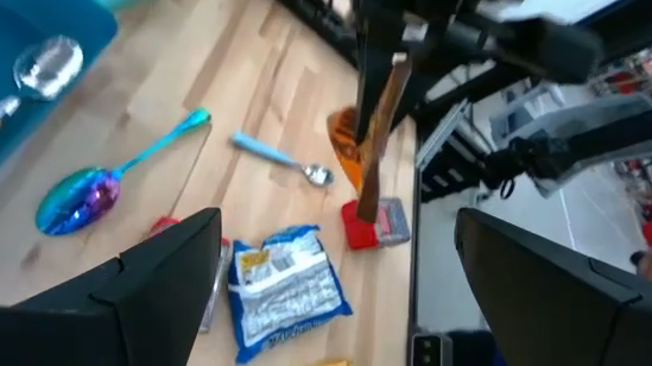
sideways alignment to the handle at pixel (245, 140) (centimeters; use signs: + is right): -8.5
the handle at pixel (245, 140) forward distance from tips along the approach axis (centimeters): 33.6
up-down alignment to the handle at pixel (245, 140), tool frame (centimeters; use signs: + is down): 8.3
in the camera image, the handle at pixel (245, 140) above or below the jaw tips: above
